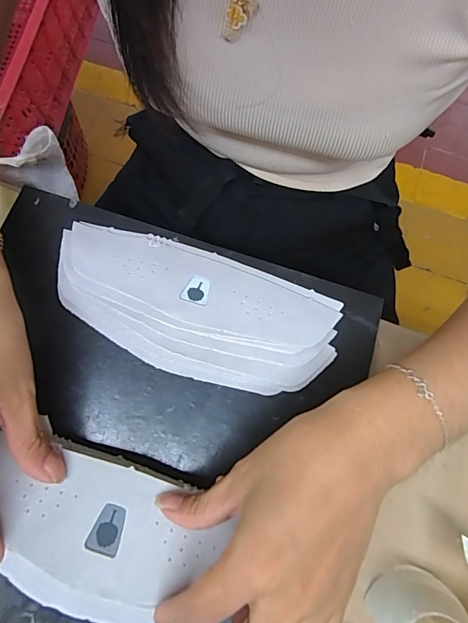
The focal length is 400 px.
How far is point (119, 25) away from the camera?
0.212 meters

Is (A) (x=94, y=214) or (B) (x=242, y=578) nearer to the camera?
(B) (x=242, y=578)

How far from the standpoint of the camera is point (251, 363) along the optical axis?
10.90 inches

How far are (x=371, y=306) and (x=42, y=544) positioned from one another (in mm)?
255

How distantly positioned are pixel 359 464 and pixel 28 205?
0.290 m

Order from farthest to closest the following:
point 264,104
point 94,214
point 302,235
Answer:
point 302,235, point 94,214, point 264,104

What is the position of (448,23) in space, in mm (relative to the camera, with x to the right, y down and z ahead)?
(105, -140, 173)

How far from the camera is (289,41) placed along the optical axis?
192mm

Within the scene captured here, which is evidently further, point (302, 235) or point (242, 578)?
point (302, 235)

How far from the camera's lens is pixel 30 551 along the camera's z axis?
0.791ft

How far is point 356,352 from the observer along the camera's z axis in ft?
0.996

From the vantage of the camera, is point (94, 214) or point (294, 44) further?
point (94, 214)

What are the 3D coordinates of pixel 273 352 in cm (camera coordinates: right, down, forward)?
(2.6, 2.5, 27.9)

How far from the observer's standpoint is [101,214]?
0.313 meters

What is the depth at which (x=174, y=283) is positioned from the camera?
27.7 centimetres

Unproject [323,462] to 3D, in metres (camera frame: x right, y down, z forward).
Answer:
(0.043, 0.070, 0.208)

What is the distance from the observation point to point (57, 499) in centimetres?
25.3

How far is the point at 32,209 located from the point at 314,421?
25.8 centimetres

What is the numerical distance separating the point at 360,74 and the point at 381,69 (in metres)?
0.011

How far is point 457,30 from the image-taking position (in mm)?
175

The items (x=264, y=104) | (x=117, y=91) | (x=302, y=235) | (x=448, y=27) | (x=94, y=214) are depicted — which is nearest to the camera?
(x=448, y=27)

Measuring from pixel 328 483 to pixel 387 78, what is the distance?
21.1 cm

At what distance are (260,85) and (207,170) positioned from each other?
0.161 meters
